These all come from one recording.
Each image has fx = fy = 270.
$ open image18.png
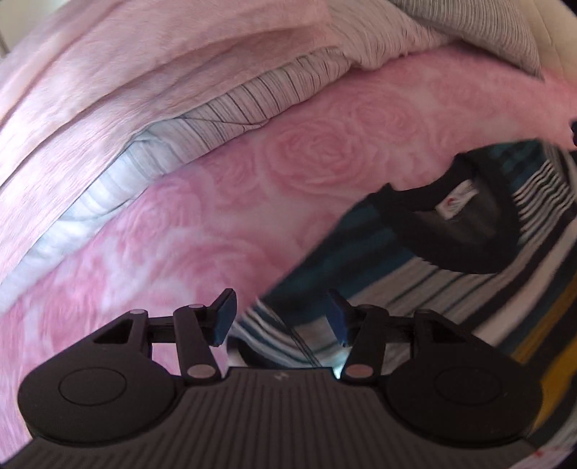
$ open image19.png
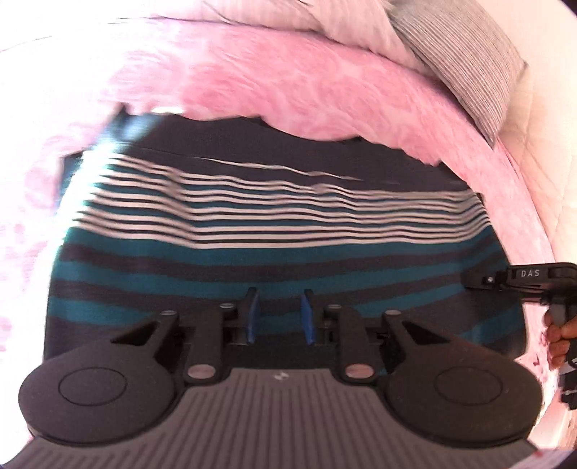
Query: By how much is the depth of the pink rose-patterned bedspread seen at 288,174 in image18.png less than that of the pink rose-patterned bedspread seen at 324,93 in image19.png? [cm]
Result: 10.0 cm.
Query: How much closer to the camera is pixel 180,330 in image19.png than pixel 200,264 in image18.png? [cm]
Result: 12.3 cm.
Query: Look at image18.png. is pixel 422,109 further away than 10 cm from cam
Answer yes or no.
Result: Yes.
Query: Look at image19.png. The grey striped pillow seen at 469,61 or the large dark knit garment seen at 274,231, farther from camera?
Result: The grey striped pillow.
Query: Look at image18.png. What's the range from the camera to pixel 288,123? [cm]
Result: Roughly 28.0 cm.
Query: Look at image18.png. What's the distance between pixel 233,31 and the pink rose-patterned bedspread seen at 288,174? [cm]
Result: Roughly 16.2 cm.
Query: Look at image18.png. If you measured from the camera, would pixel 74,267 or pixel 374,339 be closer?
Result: Pixel 374,339.
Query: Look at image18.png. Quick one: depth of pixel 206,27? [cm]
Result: Roughly 20.1 cm.
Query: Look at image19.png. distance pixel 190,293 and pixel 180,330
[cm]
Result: Roughly 8.1 cm.
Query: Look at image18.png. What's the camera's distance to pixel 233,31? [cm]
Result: Roughly 21.9 cm.
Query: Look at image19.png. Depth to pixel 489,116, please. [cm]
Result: Roughly 47.9 cm.
